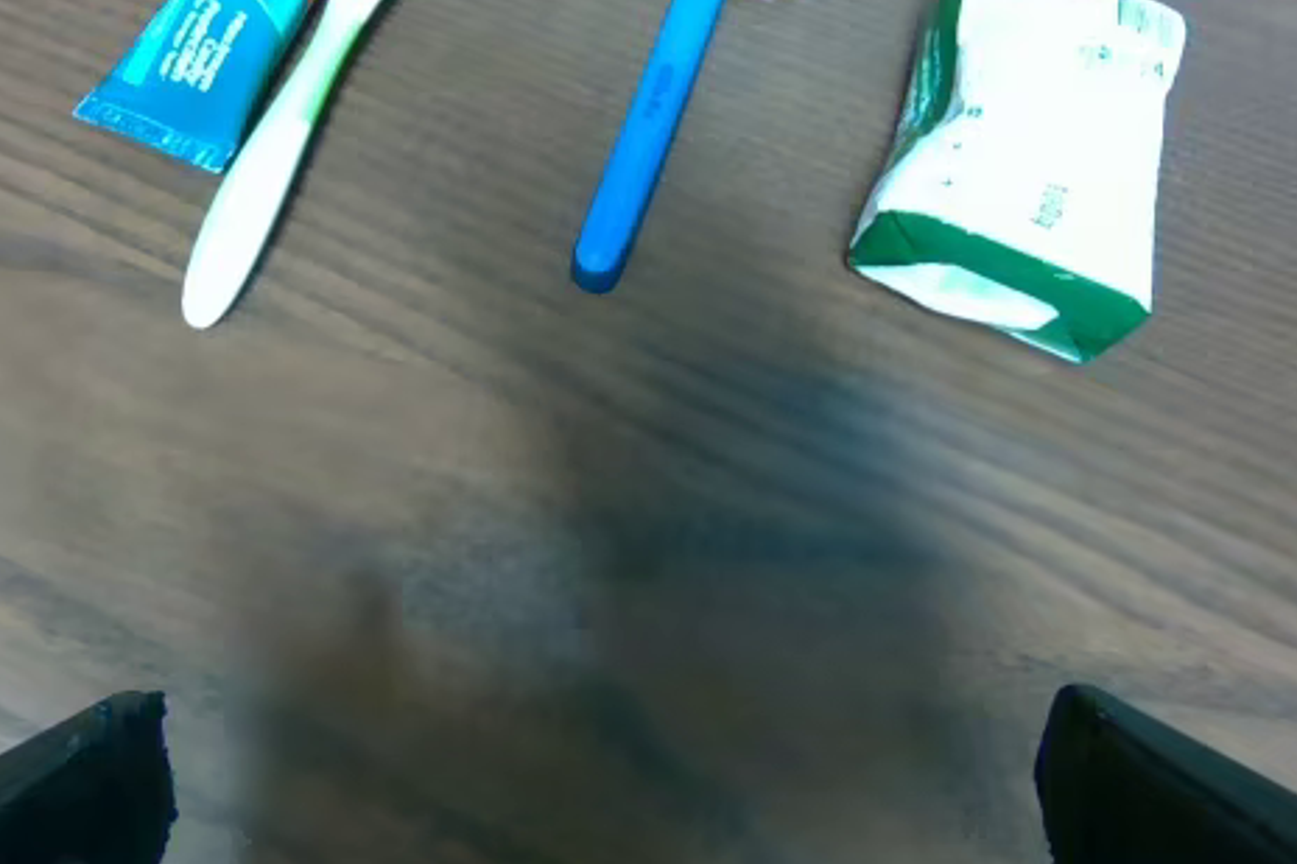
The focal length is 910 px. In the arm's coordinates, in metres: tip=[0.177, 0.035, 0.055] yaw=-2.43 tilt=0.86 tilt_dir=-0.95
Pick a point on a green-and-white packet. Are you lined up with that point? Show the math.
Green-and-white packet: pixel (1007, 222)
Going straight down, the gripper lands at: (537, 766)
Error right in the image ≈ 0.086 m
Error up in the image ≈ 0.096 m
Image right, in the arm's axes = (cos(yaw), sin(yaw)) = (cos(-2.43), sin(-2.43)) = (-0.757, -0.653)
Image up, in the arm's axes = (-sin(yaw), cos(yaw)) = (0.653, -0.757)
Move = error right × image right + error up × image up = 0.086 × (-0.757, -0.653) + 0.096 × (0.653, -0.757) = (-0.002, -0.129) m
Goal = tip + move = (0.177, 0.035) + (-0.002, -0.129) = (0.175, -0.094) m
Distance to move = √((-0.002)² + (-0.129)²) = 0.129 m
Lined up (within 0.02 m)? 0.129 ≥ 0.02, so no
